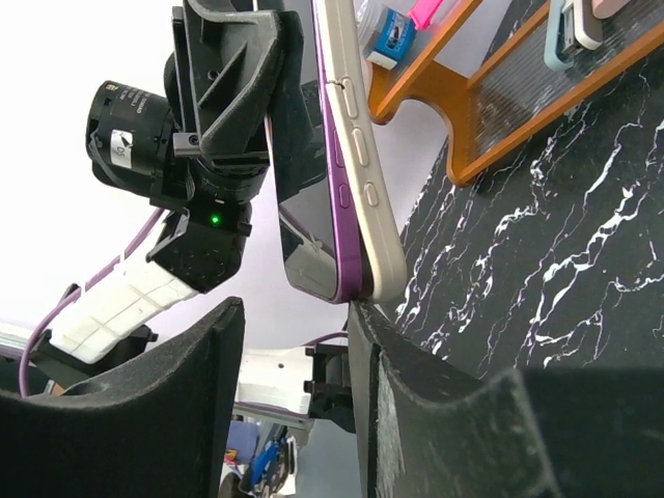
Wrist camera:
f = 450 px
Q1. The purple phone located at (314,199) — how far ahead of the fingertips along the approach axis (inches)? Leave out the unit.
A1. 1.0

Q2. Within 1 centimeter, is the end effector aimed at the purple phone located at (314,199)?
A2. nope

